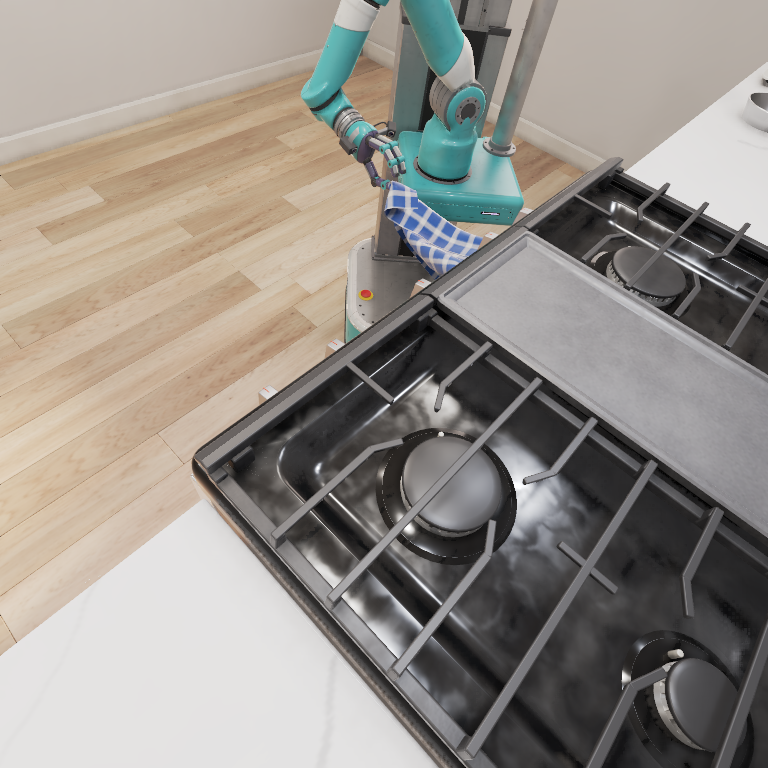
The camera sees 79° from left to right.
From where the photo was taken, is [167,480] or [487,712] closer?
[487,712]

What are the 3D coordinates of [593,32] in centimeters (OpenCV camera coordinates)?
(99.0, -166.1, 219.2)

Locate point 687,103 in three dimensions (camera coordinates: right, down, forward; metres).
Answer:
(1.373, -1.269, 2.100)

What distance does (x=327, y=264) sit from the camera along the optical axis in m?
1.913

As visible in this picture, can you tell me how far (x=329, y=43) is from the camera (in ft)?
2.778

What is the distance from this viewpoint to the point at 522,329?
493mm

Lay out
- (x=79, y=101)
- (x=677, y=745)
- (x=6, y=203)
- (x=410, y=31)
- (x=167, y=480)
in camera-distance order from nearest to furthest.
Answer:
1. (x=677, y=745)
2. (x=410, y=31)
3. (x=167, y=480)
4. (x=6, y=203)
5. (x=79, y=101)

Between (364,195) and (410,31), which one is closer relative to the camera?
(410,31)

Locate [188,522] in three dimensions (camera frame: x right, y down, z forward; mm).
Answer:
(-159, 113, 377)

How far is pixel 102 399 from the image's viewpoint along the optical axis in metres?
1.448

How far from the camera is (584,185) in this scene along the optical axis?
658 mm

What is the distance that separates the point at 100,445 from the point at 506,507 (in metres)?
1.327

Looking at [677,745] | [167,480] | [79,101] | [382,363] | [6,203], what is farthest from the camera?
[79,101]

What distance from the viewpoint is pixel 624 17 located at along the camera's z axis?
6.833 ft

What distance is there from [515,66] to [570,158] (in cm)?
174.5

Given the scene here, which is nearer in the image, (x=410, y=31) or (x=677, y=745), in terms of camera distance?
(x=677, y=745)

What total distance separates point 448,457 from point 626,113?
2584 millimetres

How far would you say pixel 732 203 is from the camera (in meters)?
0.760

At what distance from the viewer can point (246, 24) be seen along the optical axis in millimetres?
2461

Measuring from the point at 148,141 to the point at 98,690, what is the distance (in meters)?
2.598

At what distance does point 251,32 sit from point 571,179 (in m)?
1.902

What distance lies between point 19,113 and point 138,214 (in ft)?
2.269

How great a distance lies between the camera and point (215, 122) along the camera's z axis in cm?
244.4
